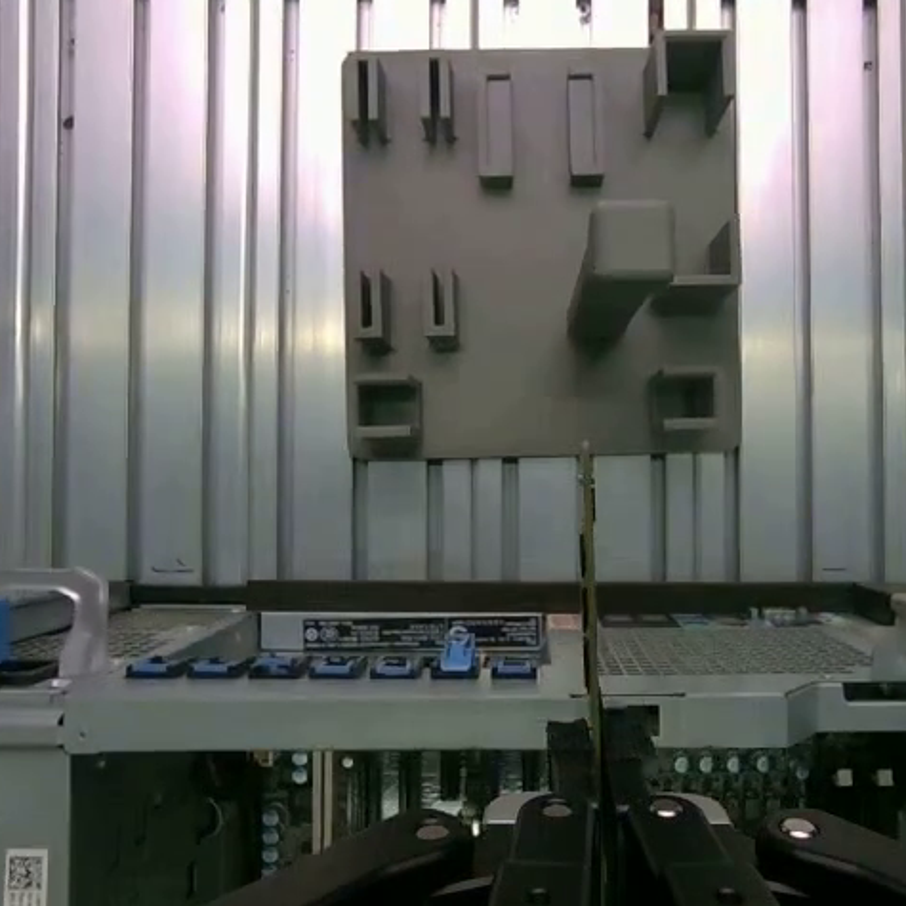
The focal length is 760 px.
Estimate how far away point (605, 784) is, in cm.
14.2
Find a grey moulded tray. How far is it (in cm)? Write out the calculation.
Location: (544, 252)
Edges: (536, 51), (547, 455)
Size in the image = sqrt((547 - 536)^2 + (455 - 51)^2) = 404 px
True size ≈ 21.5 cm
Depth = focal length * true size / size in the image = 760 * 21.5 / 404 = 40.4 cm
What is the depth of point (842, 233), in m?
0.410
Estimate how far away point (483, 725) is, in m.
0.231
